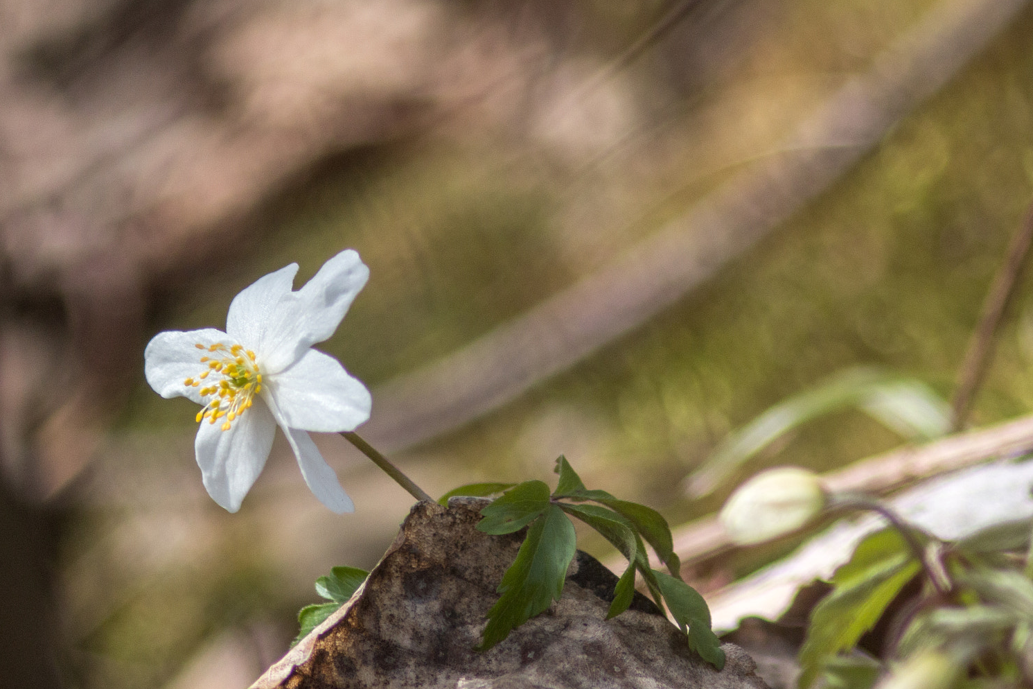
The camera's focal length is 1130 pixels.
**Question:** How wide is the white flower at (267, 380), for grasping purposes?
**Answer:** About 0.033 m

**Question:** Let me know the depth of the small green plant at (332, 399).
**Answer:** About 0.125 m

